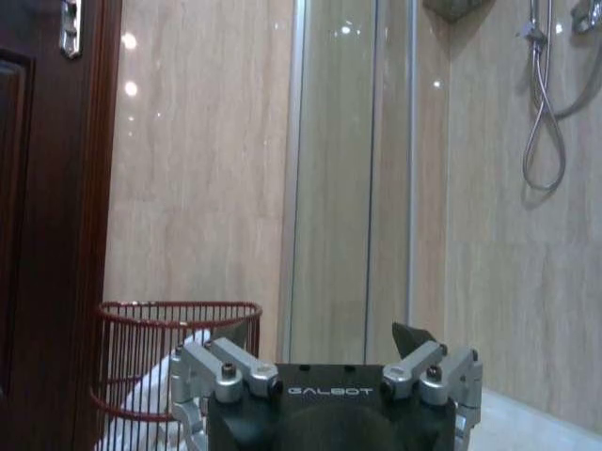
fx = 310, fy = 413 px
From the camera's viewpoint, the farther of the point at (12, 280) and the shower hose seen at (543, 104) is the shower hose seen at (543, 104).
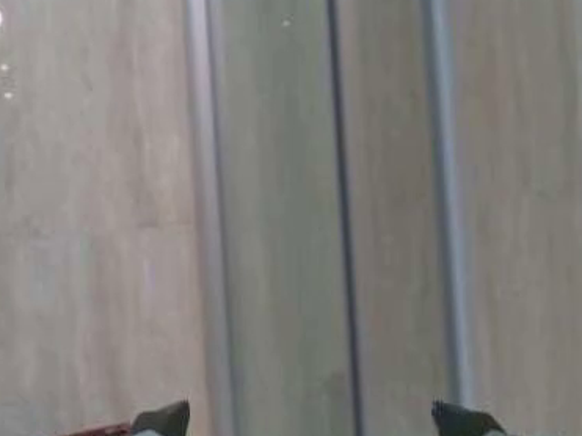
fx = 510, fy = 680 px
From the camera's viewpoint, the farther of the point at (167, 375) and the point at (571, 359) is the point at (571, 359).
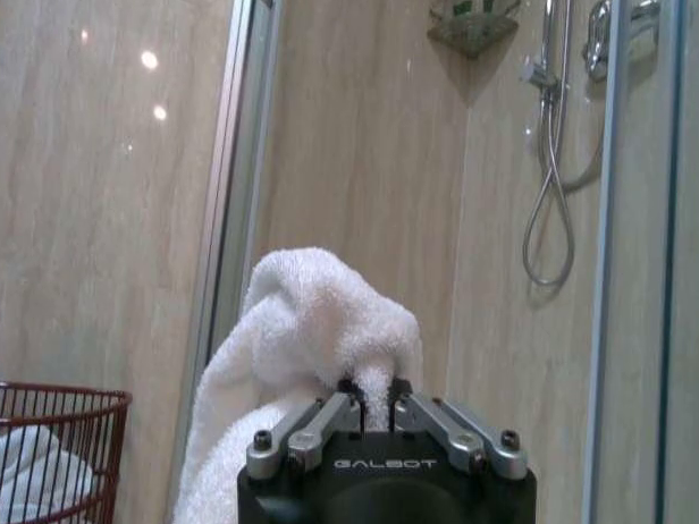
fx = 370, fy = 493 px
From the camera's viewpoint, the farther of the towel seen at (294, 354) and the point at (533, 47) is the point at (533, 47).
